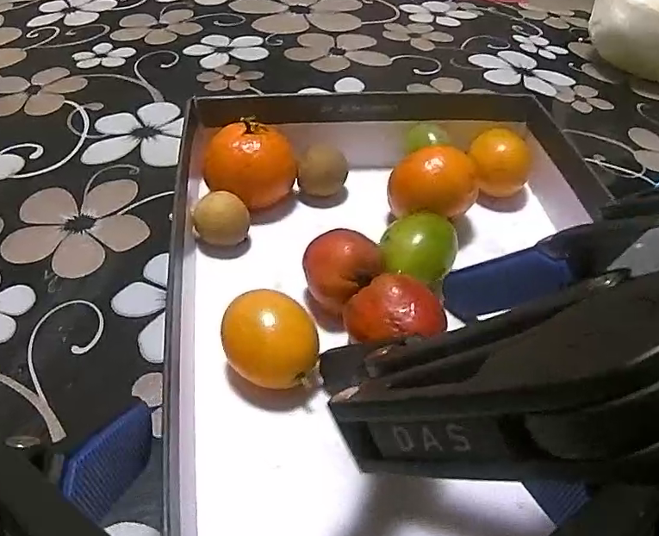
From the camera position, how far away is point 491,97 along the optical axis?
0.311 m

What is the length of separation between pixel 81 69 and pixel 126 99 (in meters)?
0.061

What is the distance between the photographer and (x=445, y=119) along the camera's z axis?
317 mm

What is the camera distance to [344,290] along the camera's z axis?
0.234 metres

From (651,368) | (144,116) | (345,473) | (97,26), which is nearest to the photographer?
(651,368)

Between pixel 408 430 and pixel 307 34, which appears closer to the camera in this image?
pixel 408 430

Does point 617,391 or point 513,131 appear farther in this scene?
point 513,131

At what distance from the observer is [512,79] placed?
0.423 m

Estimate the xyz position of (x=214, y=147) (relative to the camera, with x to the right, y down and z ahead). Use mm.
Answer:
(-51, -53, 279)

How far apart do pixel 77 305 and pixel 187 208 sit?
60 mm

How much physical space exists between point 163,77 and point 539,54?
0.287 meters

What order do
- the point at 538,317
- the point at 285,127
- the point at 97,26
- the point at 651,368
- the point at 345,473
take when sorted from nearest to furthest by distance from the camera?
the point at 651,368
the point at 538,317
the point at 345,473
the point at 285,127
the point at 97,26

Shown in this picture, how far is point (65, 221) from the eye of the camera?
0.941 ft

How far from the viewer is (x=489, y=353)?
12.4 cm

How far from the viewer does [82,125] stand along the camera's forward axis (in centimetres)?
34.9

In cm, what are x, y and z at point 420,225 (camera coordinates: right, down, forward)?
(3.6, -1.7, 25.2)

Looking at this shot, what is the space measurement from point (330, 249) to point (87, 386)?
0.103m

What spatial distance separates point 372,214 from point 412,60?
0.618ft

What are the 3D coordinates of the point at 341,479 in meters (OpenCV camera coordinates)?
(0.004, 0.068, 0.198)

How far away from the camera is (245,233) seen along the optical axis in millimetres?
271

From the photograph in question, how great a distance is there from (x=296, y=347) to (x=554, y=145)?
17.1cm

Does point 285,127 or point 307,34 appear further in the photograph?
point 307,34

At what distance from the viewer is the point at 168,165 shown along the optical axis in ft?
1.063
